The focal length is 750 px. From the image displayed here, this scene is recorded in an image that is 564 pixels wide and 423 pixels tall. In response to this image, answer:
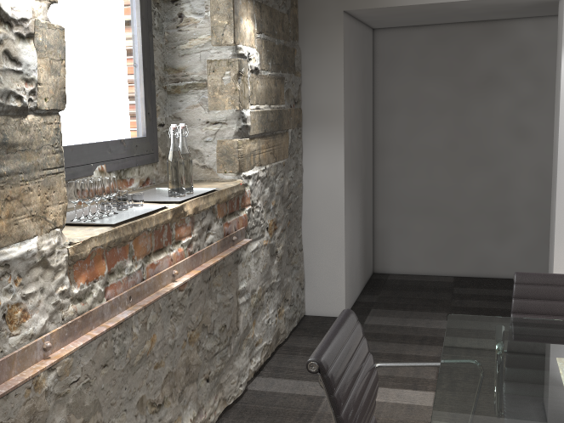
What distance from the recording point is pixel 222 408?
3516 mm

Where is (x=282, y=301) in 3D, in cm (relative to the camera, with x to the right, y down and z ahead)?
(0, 55, 458)

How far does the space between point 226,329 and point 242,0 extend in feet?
5.27

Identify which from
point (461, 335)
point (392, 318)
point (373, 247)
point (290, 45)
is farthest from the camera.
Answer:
point (373, 247)

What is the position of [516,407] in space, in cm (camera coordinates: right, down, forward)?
(56, 47, 184)

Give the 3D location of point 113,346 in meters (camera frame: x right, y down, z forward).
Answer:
(-0.55, 0.44, 2.42)

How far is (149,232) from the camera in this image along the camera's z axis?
8.71 ft

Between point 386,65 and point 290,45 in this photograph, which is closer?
point 290,45

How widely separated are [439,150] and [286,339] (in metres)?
2.32

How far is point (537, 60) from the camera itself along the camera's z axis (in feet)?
19.3

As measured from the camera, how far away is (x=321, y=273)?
5.12 metres

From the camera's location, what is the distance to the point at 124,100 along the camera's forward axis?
3360 mm

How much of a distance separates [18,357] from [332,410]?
80 cm

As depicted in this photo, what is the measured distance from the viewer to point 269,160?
167 inches

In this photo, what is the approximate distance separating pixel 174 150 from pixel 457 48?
3574mm

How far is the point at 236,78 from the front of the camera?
370cm

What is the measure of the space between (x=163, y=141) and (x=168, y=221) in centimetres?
103

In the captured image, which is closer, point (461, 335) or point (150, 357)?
point (461, 335)

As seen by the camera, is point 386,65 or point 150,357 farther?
point 386,65

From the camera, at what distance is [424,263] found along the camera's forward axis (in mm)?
6310

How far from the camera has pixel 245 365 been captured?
3.79 metres

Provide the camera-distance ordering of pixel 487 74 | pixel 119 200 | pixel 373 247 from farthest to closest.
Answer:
pixel 373 247 > pixel 487 74 > pixel 119 200

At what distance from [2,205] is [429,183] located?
475cm
